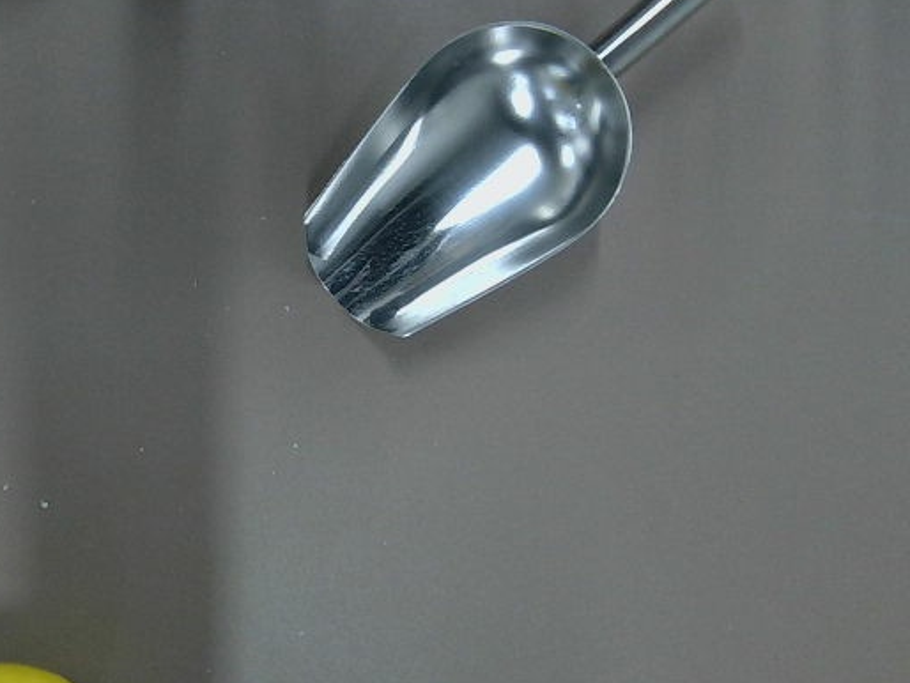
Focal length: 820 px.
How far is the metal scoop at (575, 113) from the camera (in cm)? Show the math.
Real span ≈ 8.2 cm
Edges: (487, 25), (627, 165)
Apparent span = √((627 − 487)² + (165 − 25)²) = 198 px
Depth = focal length × real span / apparent span = 820 × 8.2 / 198 = 34.0 cm
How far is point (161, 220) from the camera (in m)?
0.377
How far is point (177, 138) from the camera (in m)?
0.377
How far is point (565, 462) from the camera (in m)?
0.379
